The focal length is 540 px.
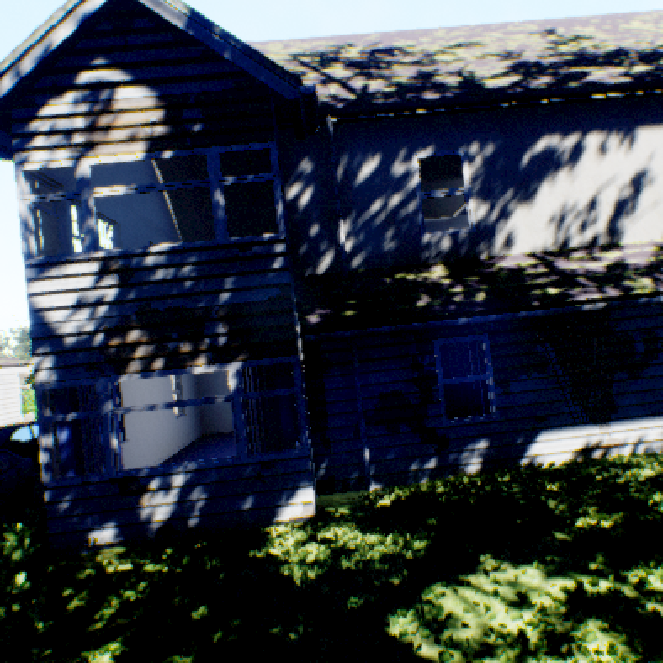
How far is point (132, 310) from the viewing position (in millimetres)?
8764

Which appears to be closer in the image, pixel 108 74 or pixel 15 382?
pixel 108 74

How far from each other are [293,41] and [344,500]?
1253 cm

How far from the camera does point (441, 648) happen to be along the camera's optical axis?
4.99 metres

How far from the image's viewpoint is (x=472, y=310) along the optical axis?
8.63 meters

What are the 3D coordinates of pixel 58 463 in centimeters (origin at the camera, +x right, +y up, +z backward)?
(-481, -233, -985)

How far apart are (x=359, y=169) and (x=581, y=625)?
7845 mm

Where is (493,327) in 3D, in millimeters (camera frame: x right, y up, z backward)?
(3036, 81, -9864)

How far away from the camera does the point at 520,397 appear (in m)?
9.83

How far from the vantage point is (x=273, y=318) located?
8746 millimetres

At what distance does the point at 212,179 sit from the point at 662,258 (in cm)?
797

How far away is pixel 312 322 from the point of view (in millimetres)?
8757

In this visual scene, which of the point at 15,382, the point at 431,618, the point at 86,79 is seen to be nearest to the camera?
the point at 431,618

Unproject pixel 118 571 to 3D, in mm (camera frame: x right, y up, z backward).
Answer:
(-2879, -3261, -7554)

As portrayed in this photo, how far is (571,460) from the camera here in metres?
9.78

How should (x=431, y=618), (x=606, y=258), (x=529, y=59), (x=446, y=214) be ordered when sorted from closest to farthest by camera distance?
1. (x=431, y=618)
2. (x=606, y=258)
3. (x=529, y=59)
4. (x=446, y=214)

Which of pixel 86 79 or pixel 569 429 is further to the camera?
pixel 569 429

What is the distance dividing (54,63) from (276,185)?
4021 mm

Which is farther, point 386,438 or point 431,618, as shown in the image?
point 386,438

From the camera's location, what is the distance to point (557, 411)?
9.81 metres

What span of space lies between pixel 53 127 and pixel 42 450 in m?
5.13

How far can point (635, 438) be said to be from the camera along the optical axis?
32.1ft

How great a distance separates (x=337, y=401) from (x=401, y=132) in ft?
16.9
